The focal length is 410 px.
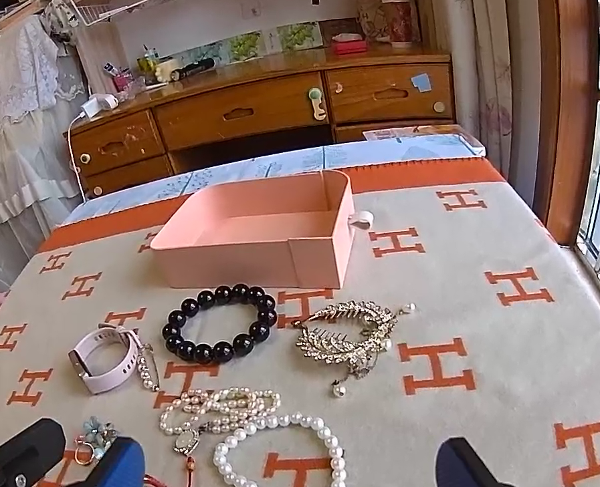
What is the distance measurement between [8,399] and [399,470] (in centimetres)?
35.1

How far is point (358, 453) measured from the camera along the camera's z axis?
208 mm

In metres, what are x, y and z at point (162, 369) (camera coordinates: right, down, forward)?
(-0.108, 0.095, 0.294)

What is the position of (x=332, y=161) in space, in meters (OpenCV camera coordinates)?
(0.045, -0.117, 0.574)

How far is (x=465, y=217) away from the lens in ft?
1.297

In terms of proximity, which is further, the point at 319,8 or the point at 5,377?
the point at 319,8

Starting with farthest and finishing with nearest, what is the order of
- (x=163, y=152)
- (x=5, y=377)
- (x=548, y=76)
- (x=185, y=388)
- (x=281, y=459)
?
(x=163, y=152) → (x=548, y=76) → (x=5, y=377) → (x=185, y=388) → (x=281, y=459)

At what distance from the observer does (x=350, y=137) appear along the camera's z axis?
1.124 metres

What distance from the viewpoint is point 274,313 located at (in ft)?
1.019

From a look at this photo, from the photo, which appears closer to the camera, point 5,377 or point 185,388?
point 185,388

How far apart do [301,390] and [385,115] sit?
0.968 metres

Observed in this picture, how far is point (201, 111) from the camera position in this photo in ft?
3.701

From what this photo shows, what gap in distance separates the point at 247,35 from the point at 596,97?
4.102 ft

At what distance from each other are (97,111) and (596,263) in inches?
59.44

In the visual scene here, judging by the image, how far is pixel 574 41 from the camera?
0.632m

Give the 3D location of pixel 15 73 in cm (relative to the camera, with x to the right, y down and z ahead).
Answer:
(-100.1, -68.6, 113.3)

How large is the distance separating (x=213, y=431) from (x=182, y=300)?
6.07 inches

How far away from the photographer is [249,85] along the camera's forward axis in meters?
1.073

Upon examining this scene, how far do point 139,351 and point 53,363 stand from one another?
104mm

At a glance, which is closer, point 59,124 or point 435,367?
point 435,367

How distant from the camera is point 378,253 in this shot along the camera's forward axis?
367 mm

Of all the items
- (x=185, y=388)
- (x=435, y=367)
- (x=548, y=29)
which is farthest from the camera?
(x=548, y=29)

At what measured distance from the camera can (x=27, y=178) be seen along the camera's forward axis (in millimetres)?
1162
